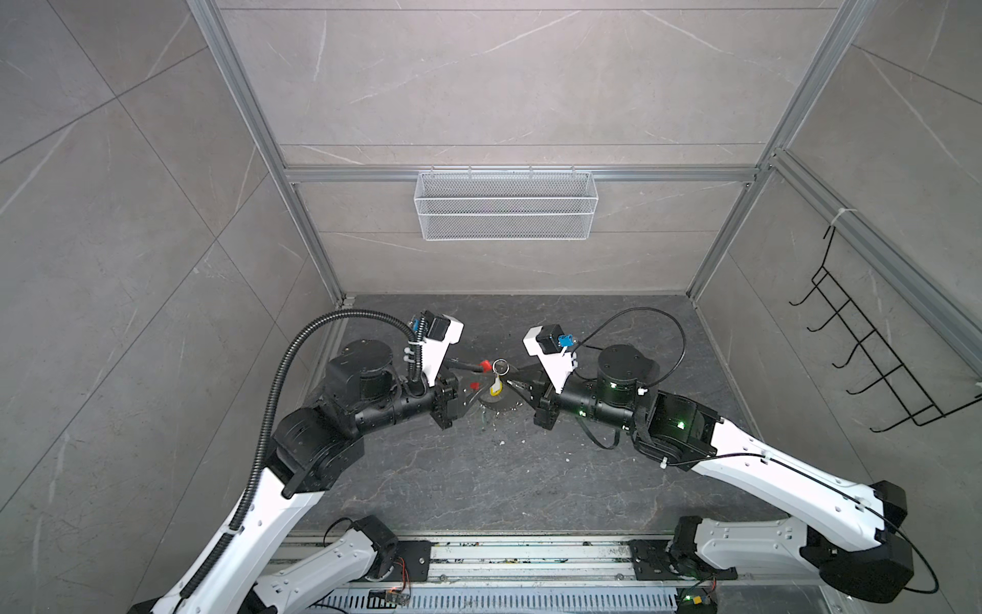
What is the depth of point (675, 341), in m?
1.116
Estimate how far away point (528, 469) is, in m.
0.871
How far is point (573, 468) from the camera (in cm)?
87.5
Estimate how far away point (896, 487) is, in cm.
41.6
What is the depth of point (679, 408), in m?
0.471
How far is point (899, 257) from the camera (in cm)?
62.3
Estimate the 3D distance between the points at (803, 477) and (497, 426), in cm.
63.0
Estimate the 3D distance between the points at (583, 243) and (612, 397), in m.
0.751
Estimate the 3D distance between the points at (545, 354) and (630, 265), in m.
0.796
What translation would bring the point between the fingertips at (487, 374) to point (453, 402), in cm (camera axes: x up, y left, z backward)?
-2.9, 4.2, 7.0
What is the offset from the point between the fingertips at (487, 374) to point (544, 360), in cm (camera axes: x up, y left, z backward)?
2.7, -7.9, 6.4
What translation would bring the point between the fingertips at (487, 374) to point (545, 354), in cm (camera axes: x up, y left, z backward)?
3.5, -8.0, 6.7
